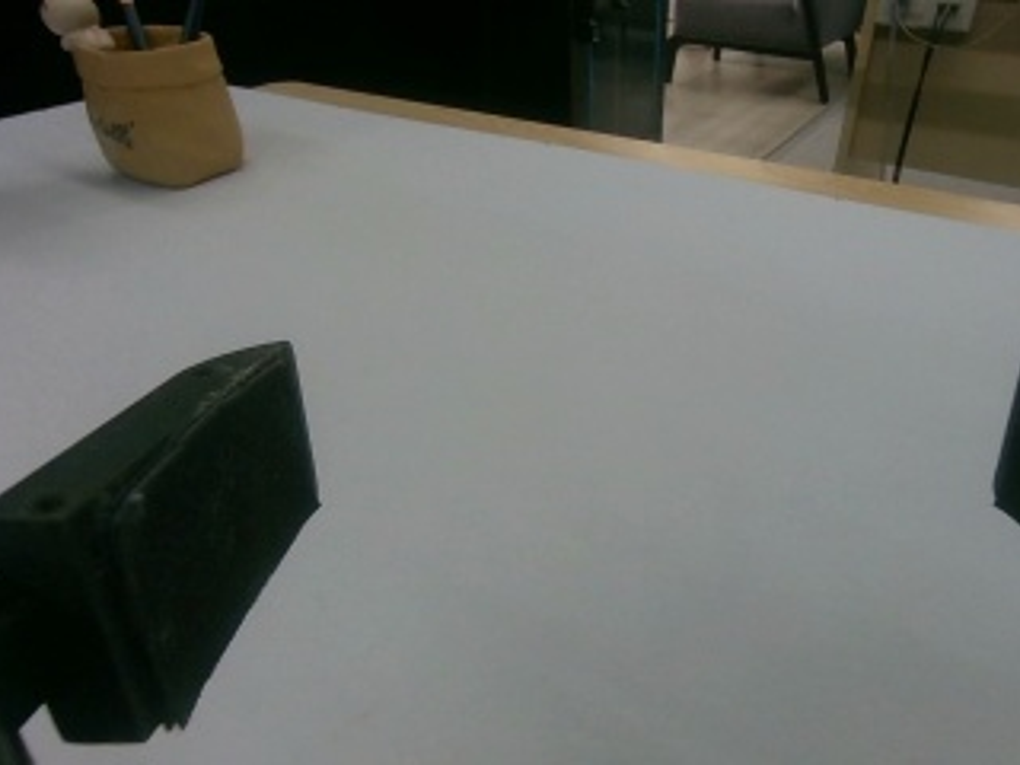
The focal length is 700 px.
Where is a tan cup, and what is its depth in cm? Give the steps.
Location: (157, 94)
Edges: (94, 125), (225, 84)
Size in the image = √((225 − 94)² + (125 − 84)²) = 137 px
Actual size ≈ 7.7 cm
Distance from the camera = focal length × actual size / size in the image = 700 × 7.7 / 137 = 39.3 cm
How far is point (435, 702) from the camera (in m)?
0.160
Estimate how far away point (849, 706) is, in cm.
15.7
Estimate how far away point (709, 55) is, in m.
4.091
